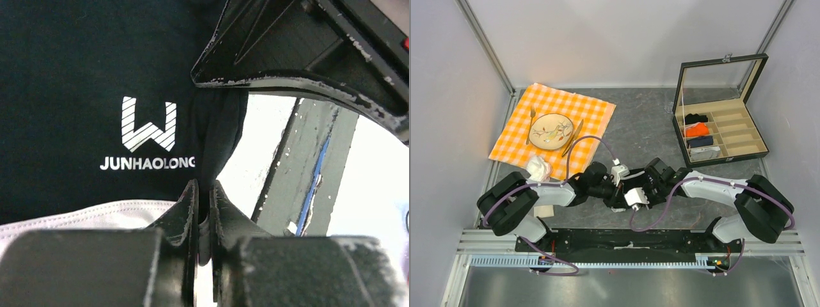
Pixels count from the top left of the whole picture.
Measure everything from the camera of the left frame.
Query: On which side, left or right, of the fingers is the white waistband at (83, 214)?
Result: left
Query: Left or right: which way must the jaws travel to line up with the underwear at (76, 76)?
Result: left
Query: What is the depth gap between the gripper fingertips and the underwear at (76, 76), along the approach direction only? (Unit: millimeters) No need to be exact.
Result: 24 millimetres
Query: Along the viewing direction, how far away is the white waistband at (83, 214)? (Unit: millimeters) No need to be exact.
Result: 121 millimetres
